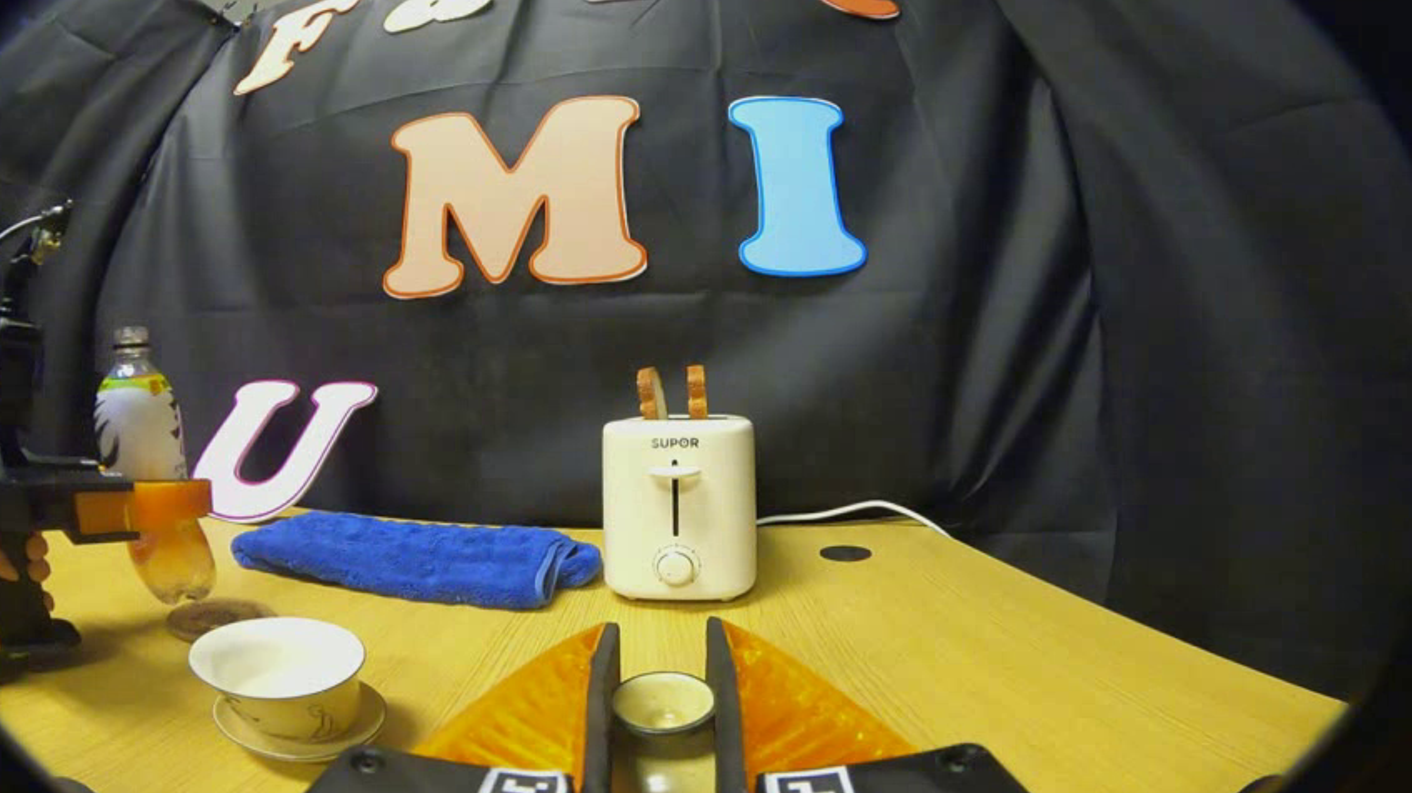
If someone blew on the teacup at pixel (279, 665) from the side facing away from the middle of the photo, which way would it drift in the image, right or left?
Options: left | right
right

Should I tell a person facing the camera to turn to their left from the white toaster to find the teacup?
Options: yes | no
no

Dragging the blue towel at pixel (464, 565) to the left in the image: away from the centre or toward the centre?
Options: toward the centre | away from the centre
away from the centre

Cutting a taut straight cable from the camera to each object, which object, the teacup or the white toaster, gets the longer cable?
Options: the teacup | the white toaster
the white toaster

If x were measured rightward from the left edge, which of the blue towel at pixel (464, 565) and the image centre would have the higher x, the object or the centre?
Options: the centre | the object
the centre

